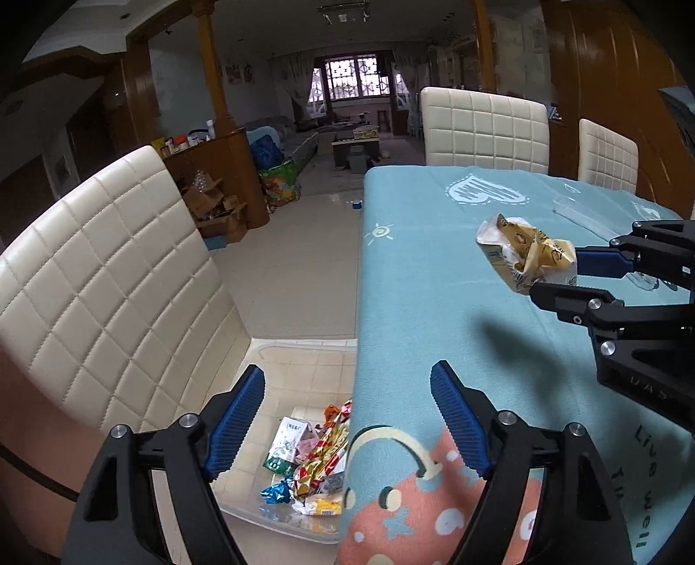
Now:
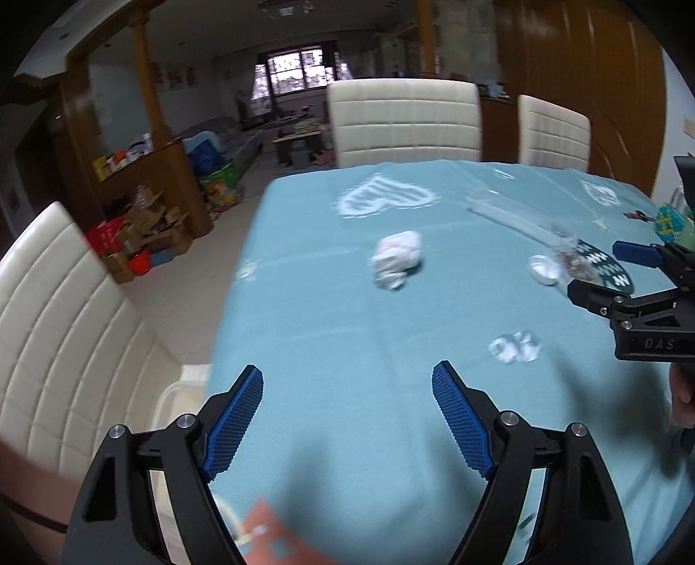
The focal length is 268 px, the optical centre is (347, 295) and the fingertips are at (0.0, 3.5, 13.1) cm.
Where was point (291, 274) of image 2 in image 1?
[428, 238]
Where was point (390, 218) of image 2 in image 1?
[495, 209]
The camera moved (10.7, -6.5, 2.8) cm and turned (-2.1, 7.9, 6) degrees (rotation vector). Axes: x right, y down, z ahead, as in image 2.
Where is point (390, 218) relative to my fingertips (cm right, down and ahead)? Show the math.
Match in image 1: (495, 209)
Lens distortion: too large to triangulate
Estimated depth ≈ 34.6 cm
Right of the camera ≈ 5.7 cm
Down from the camera ≈ -10.3 cm
Offset = (right, down, depth) - fingertips = (5.7, -10.3, 34.6) - (0.0, 3.5, 13.1) = (5.7, -13.8, 21.5) cm
Between the fingers? no
